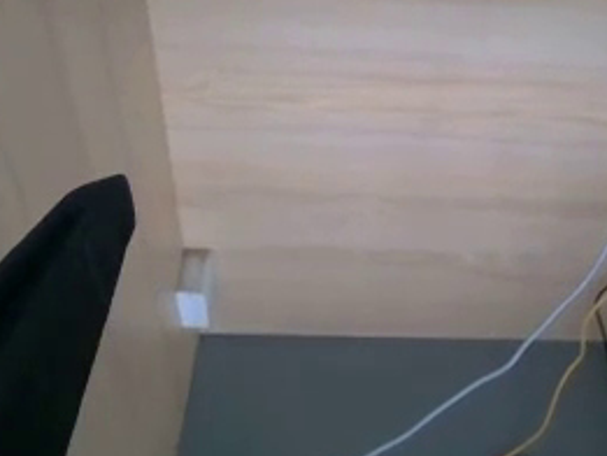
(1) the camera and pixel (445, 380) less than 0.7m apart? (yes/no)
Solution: No
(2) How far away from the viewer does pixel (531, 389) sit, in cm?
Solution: It's roughly 117.8cm from the lens.
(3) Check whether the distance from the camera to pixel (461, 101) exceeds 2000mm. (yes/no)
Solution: No
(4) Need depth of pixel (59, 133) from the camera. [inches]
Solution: About 23.4in from the camera.
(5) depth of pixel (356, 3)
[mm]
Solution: About 837mm from the camera.
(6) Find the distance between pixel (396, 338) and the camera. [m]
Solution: It's 1.243m away.
